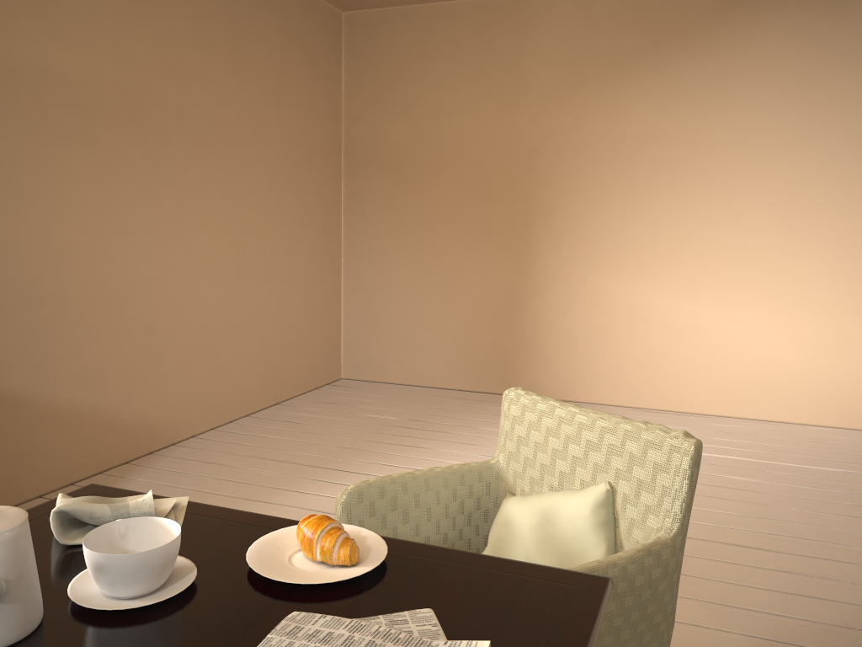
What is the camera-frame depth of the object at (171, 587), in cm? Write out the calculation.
Edge pixels: (68, 595), (195, 576)
Real size parallel to the image plane ~ 16.6 cm
Size in the image = sqrt((195 - 68)**2 + (595 - 576)**2) = 128 px
Focal length ~ 750 px
Depth = focal length * real size / size in the image = 750 * 16.6 / 128 = 97.3 cm
